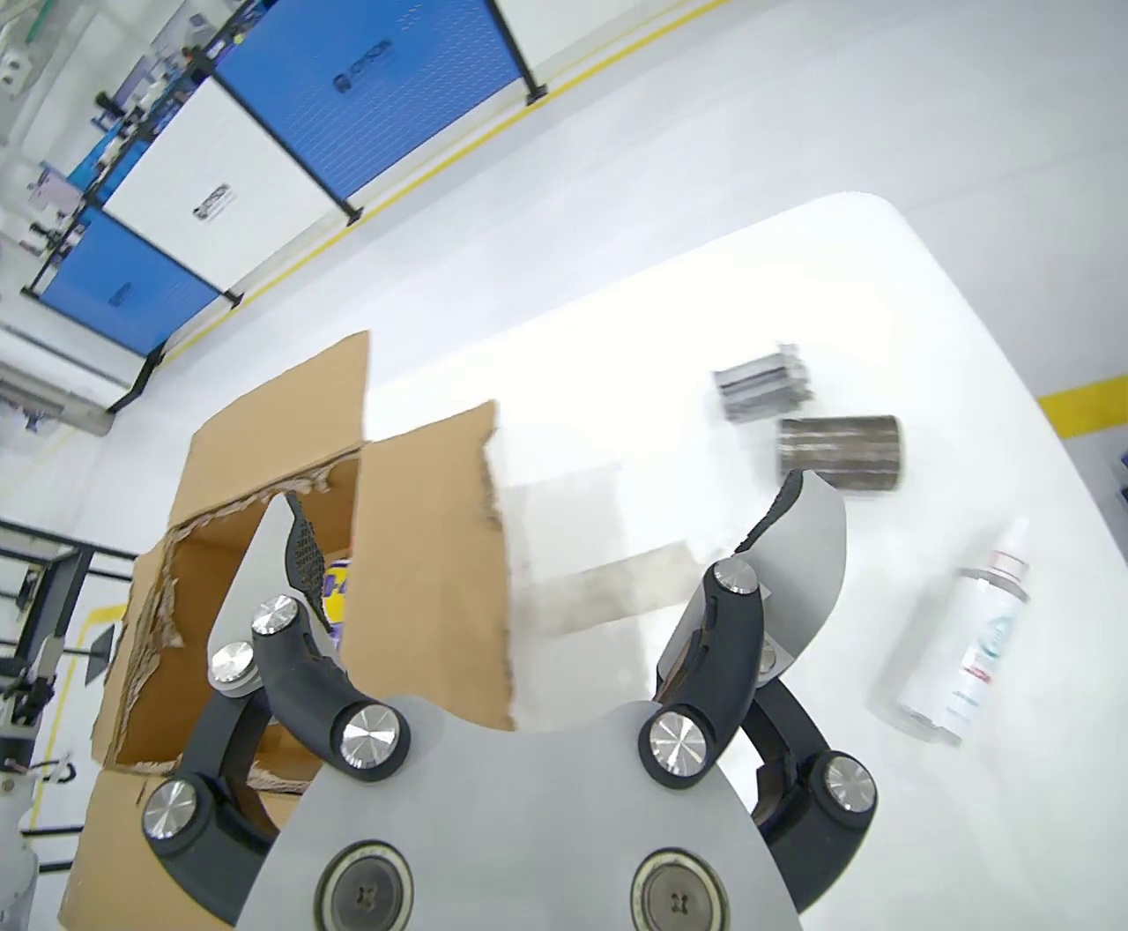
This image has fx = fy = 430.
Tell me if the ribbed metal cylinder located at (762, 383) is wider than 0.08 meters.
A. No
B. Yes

A

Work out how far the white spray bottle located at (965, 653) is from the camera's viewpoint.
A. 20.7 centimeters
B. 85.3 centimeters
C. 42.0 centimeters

A

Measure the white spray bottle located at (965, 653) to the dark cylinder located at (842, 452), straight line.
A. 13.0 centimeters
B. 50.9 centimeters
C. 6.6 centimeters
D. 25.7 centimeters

A

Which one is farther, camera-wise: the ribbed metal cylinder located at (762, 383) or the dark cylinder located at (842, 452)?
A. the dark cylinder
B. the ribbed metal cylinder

B

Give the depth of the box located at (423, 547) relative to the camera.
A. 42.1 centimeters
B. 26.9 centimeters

B

